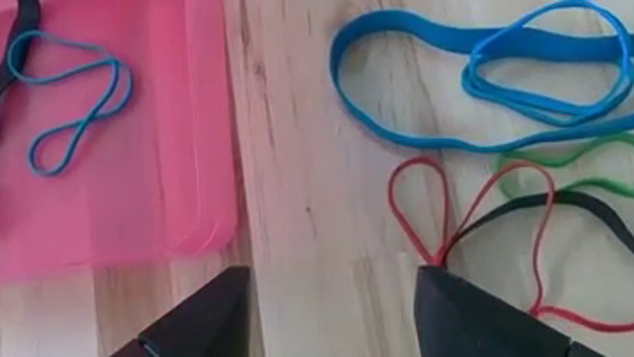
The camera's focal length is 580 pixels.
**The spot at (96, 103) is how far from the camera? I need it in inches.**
12.3in

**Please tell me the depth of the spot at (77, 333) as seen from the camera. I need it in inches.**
11.4in

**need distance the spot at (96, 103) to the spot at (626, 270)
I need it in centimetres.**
27.3cm

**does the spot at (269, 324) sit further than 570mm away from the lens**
no

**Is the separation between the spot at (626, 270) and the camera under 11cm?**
no

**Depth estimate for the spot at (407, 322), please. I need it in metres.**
0.259m

